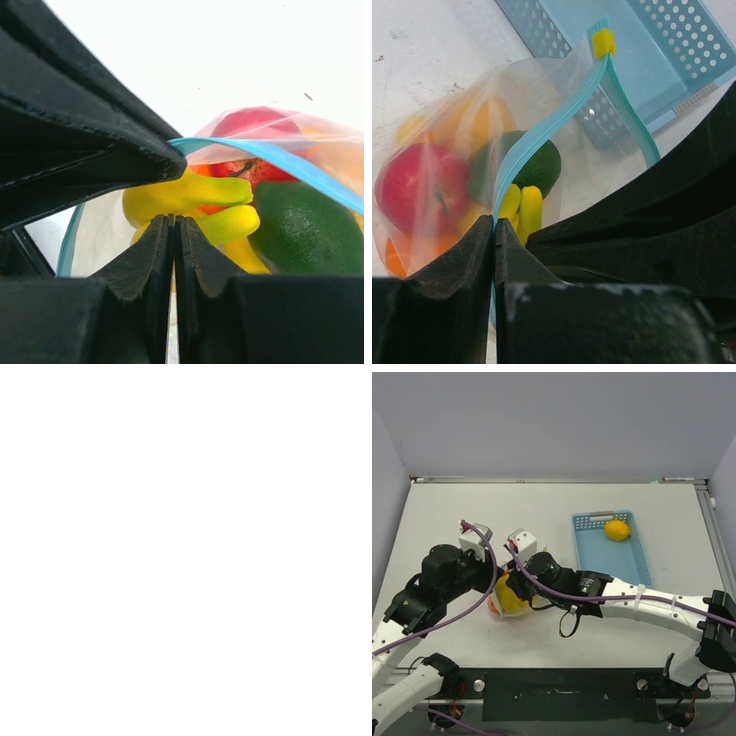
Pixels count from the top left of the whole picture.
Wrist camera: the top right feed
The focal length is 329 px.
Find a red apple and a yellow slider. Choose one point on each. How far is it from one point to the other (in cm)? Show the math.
Red apple: pixel (414, 186), depth: about 24.7 cm
Yellow slider: pixel (601, 42), depth: about 17.2 cm
Difference across the image: about 14.1 cm
Depth difference = 24.7 - 17.2 = 7.5 cm
Straight-line distance = sqrt(difference across the image^2 + depth difference^2) = sqrt(14.1^2 + 7.5^2) = 16.0 cm
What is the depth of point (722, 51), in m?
0.42
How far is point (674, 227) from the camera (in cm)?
11.2
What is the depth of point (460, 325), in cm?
6.1
